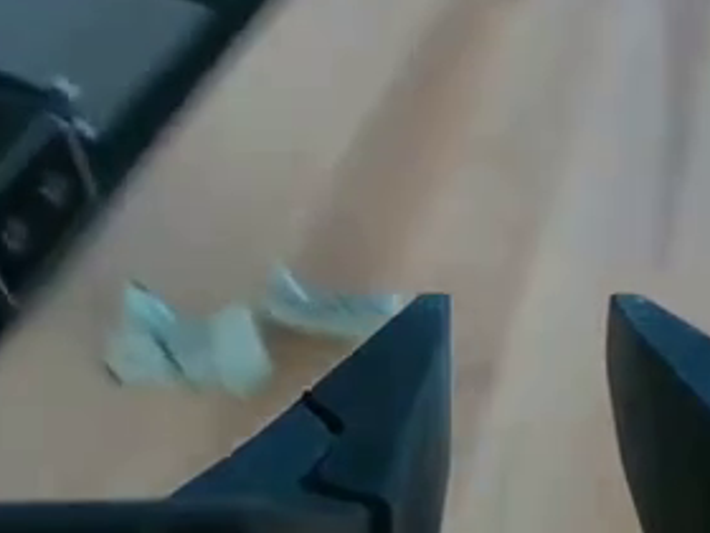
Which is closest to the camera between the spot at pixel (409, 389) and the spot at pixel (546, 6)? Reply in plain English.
The spot at pixel (409, 389) is nearer.
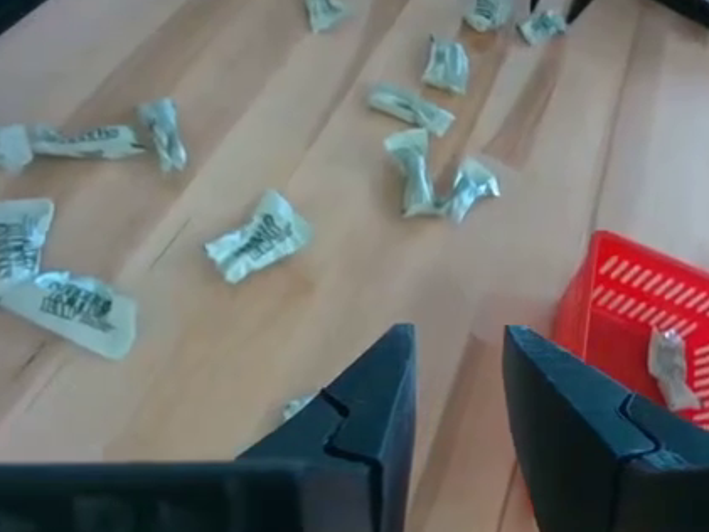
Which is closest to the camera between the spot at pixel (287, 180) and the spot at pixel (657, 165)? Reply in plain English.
The spot at pixel (287, 180) is nearer.
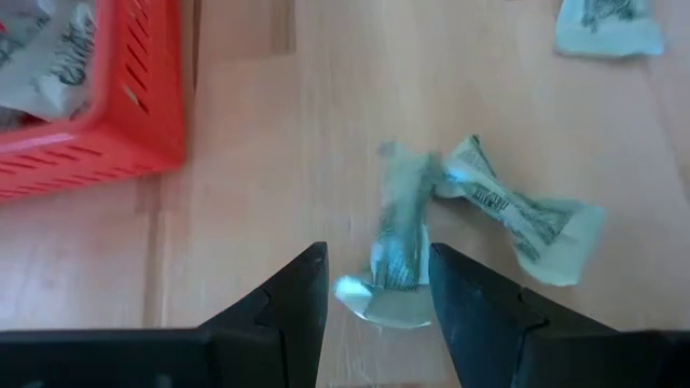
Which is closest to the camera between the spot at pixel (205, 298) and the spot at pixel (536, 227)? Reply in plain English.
The spot at pixel (536, 227) is nearer.
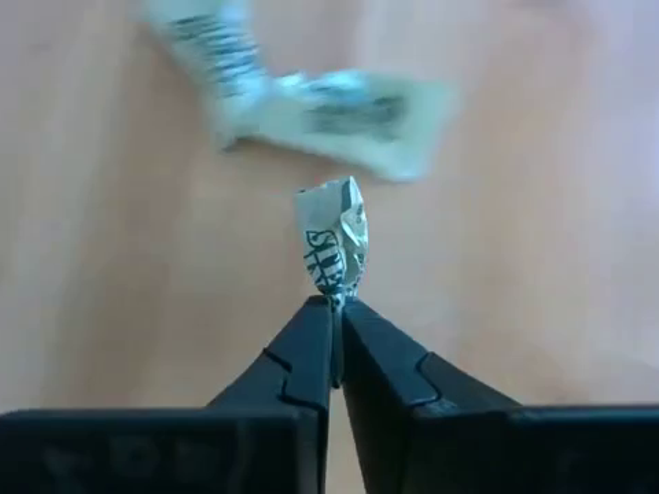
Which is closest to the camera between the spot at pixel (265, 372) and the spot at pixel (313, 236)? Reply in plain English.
The spot at pixel (265, 372) is nearer.
